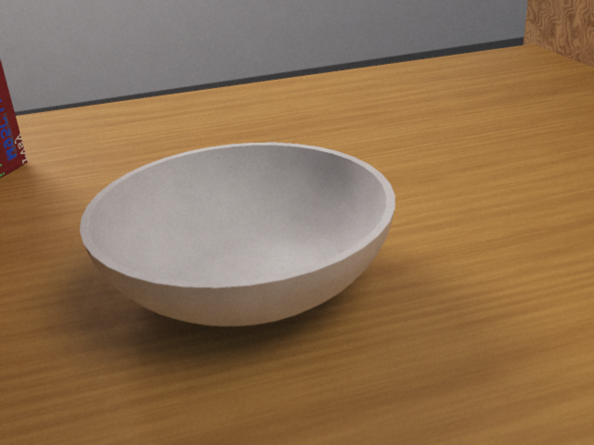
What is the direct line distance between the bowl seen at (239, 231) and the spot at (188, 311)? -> 8.3 cm
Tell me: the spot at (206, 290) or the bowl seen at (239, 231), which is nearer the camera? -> The spot at (206, 290) is closest.
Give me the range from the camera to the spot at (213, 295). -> About 19.6 cm from the camera.
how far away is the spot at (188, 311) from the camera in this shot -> 20.4 cm or so.
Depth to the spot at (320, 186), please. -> It's about 28.1 cm away.
